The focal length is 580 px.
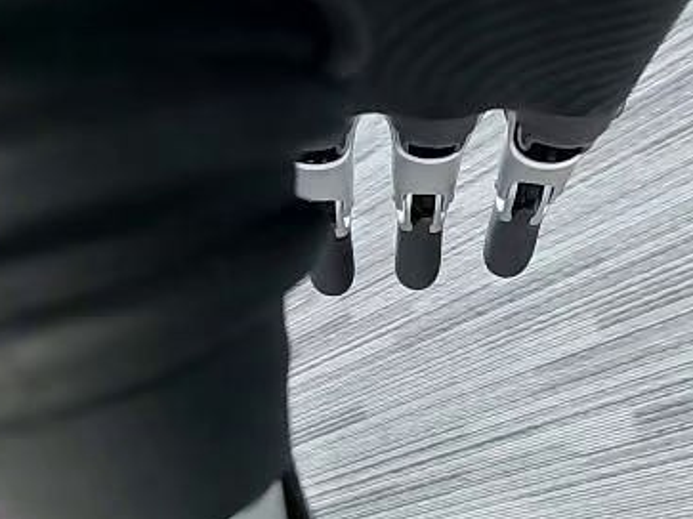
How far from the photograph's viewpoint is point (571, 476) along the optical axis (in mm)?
578

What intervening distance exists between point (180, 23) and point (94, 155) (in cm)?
1.2

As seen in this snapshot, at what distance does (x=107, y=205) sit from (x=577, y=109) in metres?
0.063

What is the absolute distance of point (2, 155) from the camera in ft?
0.144

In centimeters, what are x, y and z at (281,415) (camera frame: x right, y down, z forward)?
(-0.8, 1.8, 6.8)

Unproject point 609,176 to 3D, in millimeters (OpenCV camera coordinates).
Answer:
(276, -87, 600)

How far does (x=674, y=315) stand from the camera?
1.779 feet

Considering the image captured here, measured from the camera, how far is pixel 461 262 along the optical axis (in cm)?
69.2

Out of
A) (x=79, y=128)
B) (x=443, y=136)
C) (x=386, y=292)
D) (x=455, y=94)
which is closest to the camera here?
(x=79, y=128)

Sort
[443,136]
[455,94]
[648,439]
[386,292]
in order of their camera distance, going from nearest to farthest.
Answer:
[455,94] → [443,136] → [648,439] → [386,292]

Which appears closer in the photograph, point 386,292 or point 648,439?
point 648,439

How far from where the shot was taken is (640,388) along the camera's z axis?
0.550m

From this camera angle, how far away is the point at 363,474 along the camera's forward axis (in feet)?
2.428

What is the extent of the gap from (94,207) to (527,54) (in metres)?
0.048

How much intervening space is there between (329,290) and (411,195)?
0.163ft

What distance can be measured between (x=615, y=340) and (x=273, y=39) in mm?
602

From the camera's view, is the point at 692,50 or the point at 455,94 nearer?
the point at 455,94

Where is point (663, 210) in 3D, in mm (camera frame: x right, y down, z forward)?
(316, -48, 563)

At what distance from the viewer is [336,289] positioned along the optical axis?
0.593 ft

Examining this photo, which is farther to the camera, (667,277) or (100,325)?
(667,277)

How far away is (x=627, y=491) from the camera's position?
0.543 metres

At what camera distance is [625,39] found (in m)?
0.067

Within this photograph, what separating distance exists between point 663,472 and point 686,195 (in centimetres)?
27.1
